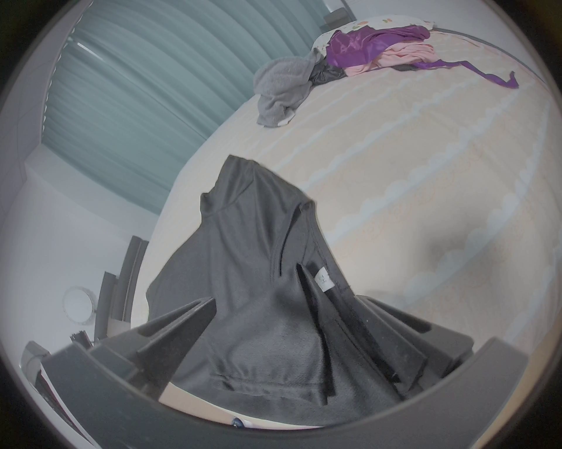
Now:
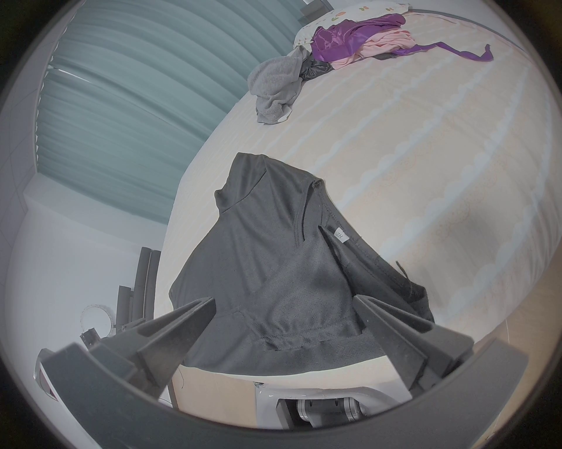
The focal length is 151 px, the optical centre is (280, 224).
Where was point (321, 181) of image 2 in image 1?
[312, 202]
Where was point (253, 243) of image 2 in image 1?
[226, 263]
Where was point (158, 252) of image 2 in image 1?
[146, 243]
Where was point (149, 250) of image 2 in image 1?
[139, 240]
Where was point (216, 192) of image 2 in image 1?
[202, 195]
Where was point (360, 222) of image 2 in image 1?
[352, 267]
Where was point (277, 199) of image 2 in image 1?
[259, 216]
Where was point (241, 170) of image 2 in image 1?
[230, 175]
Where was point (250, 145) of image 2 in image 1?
[245, 147]
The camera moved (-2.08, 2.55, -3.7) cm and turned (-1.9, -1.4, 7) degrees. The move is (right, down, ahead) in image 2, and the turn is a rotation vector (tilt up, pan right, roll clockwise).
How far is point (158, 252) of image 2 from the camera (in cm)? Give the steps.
Match in image 1: (146, 243)
Lens distortion: too large to triangulate
Depth ≈ 190.2 cm
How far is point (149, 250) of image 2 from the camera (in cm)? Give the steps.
Match in image 1: (139, 240)
Lens distortion: too large to triangulate
Depth ≈ 180.1 cm
